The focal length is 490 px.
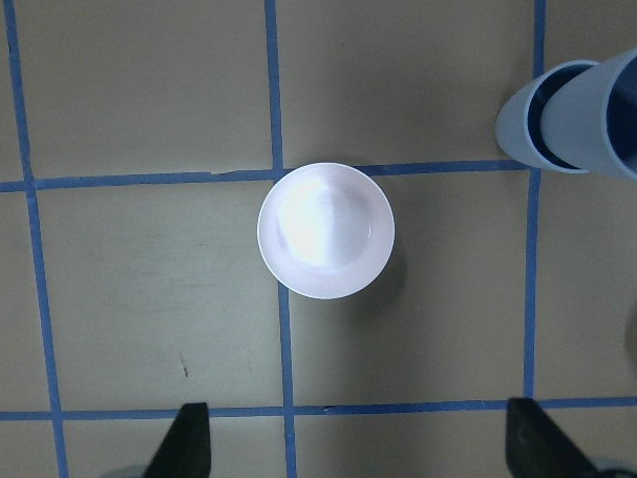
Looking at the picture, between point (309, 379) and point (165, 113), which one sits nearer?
point (165, 113)

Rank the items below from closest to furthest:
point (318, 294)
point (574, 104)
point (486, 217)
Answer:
point (574, 104) < point (318, 294) < point (486, 217)

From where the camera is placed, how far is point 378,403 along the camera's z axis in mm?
492

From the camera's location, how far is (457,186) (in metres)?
0.46

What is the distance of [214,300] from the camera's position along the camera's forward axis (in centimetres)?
47.9

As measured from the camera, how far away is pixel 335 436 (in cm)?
49.8

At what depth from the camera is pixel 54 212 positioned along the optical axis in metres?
0.47

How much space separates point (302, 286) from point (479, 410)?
22.5cm

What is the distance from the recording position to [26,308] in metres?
0.48

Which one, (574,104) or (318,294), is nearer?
(574,104)

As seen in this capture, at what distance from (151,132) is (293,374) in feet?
0.89

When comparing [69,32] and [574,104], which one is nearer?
[574,104]

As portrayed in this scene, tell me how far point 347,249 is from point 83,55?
30.4cm

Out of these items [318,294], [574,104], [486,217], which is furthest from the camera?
[486,217]

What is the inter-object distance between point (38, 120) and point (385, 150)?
12.90 inches

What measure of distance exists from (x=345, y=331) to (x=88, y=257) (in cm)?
26.2

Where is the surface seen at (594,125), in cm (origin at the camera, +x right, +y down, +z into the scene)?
(16.5, -6.8, 29.1)

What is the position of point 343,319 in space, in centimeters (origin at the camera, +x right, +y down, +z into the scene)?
(2.5, 7.9, 47.9)

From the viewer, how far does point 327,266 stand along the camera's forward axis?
1.532 ft

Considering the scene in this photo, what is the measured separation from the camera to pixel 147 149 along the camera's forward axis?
45.7cm

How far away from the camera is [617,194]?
1.492ft

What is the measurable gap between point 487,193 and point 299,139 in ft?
0.60

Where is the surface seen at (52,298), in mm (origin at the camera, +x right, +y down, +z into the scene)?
(-264, 59, 482)
